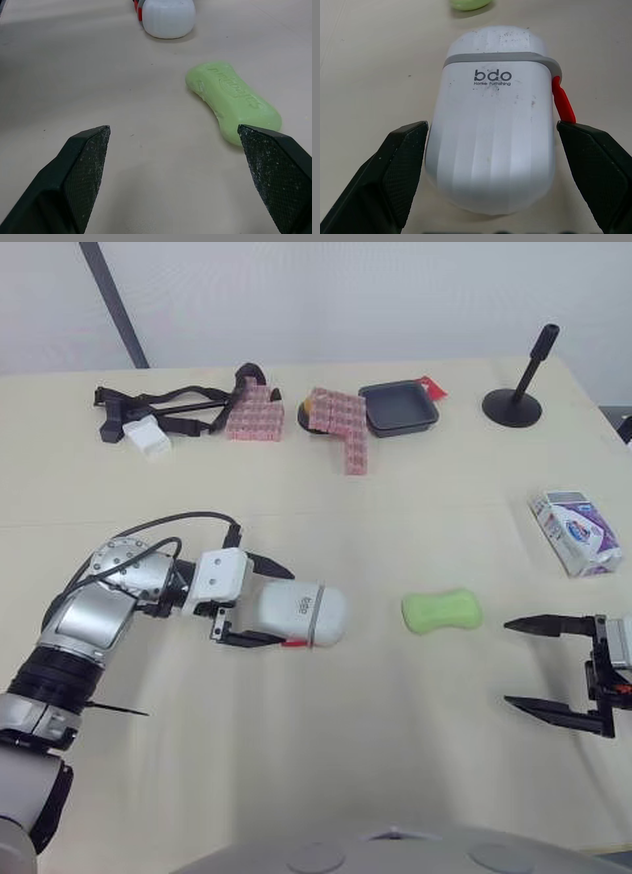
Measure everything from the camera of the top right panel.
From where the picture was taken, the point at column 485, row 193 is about 3.1 in away.
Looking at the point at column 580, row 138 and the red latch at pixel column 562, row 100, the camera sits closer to the point at column 580, row 138.
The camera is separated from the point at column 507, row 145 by 3.3 in.
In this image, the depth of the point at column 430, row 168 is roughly 3.4 in.
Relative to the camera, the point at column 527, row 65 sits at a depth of 4.2 in.
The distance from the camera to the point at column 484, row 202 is 3.2 in.
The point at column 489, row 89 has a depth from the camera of 4.0 in.
